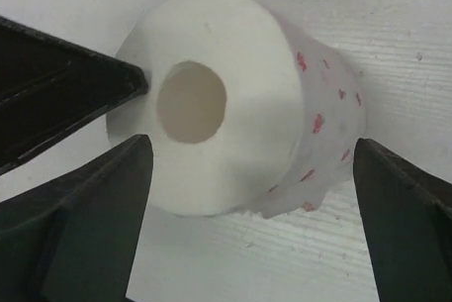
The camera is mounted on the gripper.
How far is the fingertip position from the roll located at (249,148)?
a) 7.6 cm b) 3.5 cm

b) 3.5 cm

